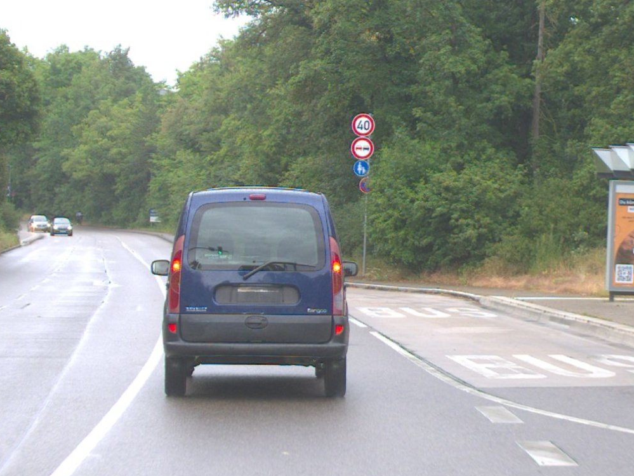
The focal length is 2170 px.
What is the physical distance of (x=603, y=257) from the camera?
50.3 meters

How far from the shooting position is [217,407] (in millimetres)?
18002

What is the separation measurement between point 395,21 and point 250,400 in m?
41.1

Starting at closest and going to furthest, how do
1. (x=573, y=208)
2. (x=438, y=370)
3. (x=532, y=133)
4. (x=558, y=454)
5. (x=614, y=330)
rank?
(x=558, y=454), (x=438, y=370), (x=614, y=330), (x=573, y=208), (x=532, y=133)

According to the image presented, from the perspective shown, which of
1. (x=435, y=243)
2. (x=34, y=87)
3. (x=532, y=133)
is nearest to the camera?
(x=435, y=243)

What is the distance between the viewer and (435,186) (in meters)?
55.1

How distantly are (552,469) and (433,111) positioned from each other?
4574 centimetres

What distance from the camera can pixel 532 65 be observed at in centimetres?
5730

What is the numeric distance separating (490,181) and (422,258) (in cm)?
278

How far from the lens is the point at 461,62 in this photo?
179ft

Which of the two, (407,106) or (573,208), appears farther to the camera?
(407,106)

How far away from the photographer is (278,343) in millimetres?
18089

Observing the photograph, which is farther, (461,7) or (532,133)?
(532,133)

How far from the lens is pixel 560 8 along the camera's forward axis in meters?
56.1

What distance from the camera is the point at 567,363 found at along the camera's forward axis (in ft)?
77.5

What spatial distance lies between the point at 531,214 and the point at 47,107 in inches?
1183

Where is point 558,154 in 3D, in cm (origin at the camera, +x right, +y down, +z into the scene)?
(625, -216, 5617)

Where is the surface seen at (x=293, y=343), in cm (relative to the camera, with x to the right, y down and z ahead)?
(-20, 87, 1807)

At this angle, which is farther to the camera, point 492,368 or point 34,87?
point 34,87

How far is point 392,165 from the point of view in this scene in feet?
188

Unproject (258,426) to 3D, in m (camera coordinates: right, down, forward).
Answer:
(-0.43, 1.39, 16.15)

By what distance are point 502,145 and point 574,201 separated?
399 cm

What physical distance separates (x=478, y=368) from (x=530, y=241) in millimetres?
29075
